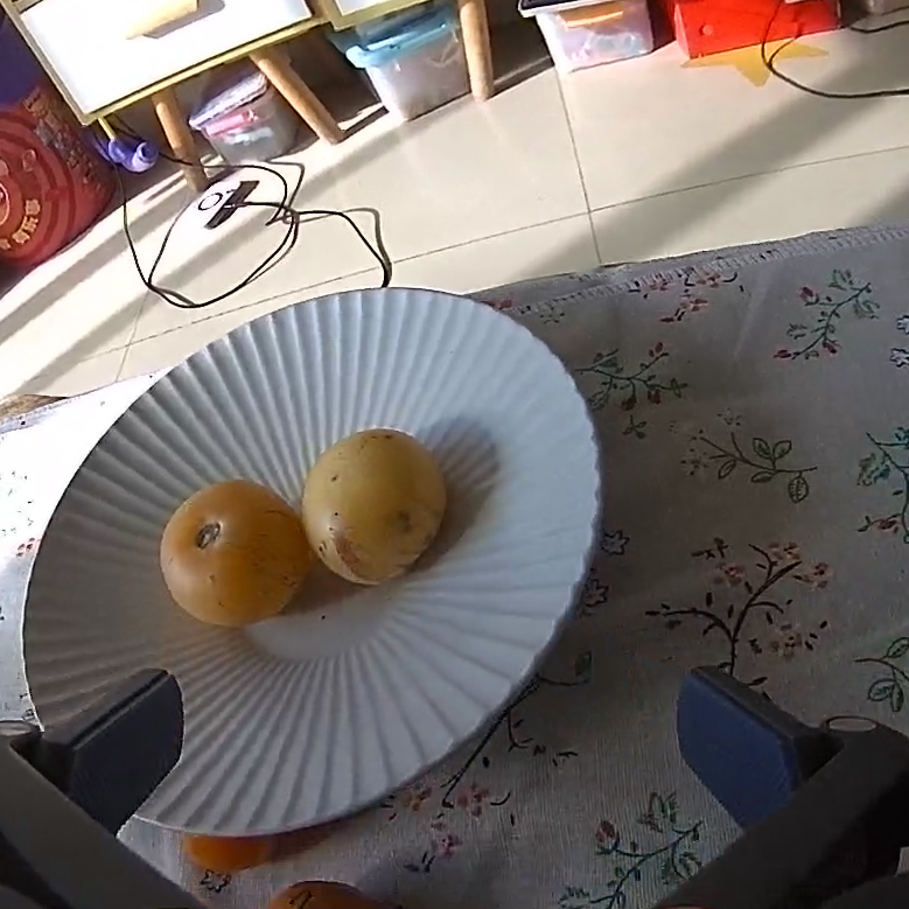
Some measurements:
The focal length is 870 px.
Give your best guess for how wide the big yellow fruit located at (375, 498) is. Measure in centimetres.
4.8 centimeters

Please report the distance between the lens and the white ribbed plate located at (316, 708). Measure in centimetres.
25.6 centimeters

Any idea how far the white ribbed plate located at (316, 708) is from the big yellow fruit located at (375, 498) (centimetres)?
6.7 centimeters

